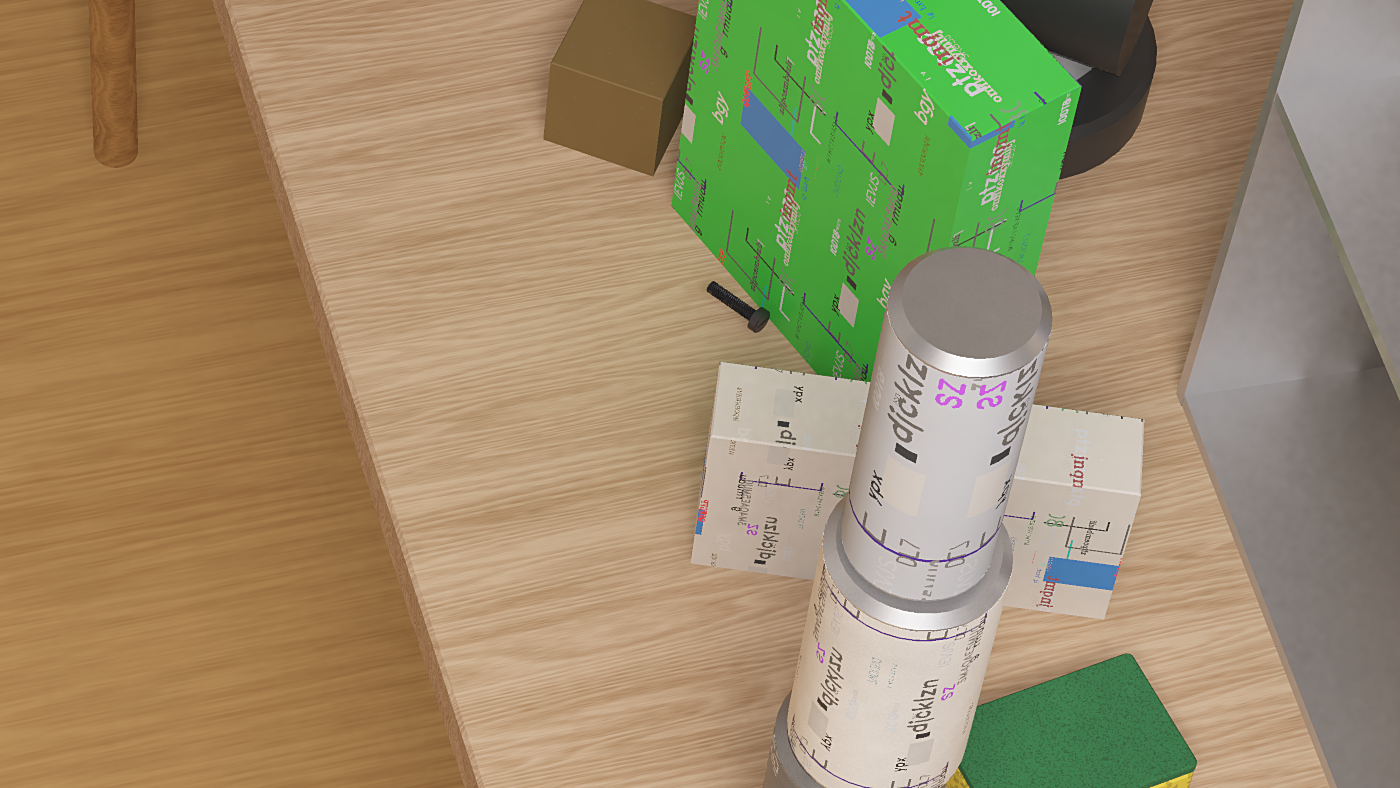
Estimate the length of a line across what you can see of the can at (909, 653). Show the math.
Real size: about 6.5 cm
Opposite edges: (804, 633), (986, 669)
Apparent size = sqrt((986 - 804)^2 + (669 - 633)^2) = 186 px
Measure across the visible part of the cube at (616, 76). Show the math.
Real size: about 6.4 cm
Opposite edges: (555, 56), (684, 100)
Apparent size = sqrt((684 - 555)^2 + (100 - 56)^2) = 136 px
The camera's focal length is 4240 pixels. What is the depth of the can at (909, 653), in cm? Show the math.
Distance from the camera = focal length * real size / apparent size = 4240 * 6.5 / 186 = 148.2 cm
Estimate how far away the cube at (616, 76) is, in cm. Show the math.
Distance from the camera = focal length * real size / apparent size = 4240 * 6.4 / 136 = 199.5 cm
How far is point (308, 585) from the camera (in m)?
2.515
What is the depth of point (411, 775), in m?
2.442
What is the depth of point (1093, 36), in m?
1.847
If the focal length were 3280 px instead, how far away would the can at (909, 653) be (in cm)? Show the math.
Distance from the camera = focal length * real size / apparent size = 3280 * 6.5 / 186 = 114.6 cm
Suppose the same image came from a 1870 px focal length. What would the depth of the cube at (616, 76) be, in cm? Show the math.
Distance from the camera = focal length * real size / apparent size = 1870 * 6.4 / 136 = 88.0 cm
